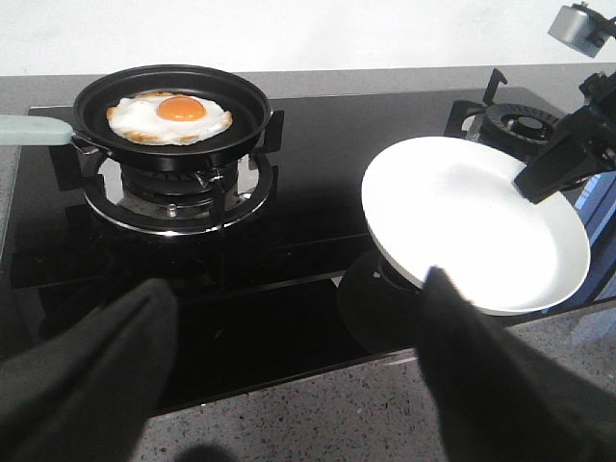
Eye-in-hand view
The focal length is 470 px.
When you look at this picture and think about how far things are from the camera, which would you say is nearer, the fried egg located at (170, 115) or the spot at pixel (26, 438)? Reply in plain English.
The spot at pixel (26, 438) is nearer.
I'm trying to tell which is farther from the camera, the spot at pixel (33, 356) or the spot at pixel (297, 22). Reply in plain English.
The spot at pixel (297, 22), by depth.
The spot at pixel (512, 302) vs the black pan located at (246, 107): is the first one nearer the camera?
Yes
